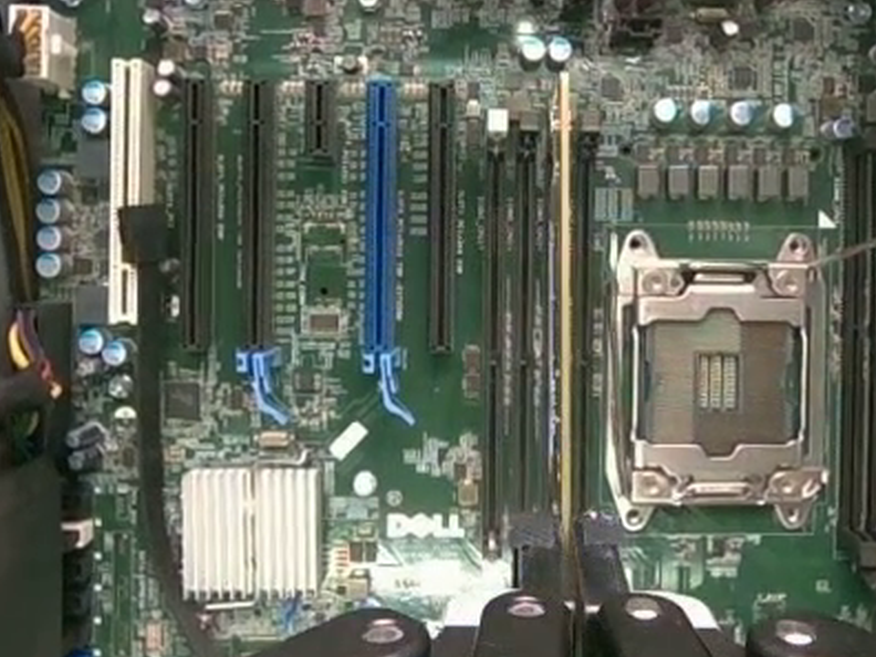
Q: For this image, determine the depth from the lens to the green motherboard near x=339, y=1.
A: Close to 29.7 cm.
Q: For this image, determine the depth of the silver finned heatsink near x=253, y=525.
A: Close to 28.8 cm.
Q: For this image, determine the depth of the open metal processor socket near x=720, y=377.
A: Close to 30.0 cm.
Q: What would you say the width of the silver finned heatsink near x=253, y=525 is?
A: About 4.6 cm, judging by the image.
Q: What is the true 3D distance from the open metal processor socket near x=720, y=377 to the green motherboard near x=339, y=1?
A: ~18.3 cm
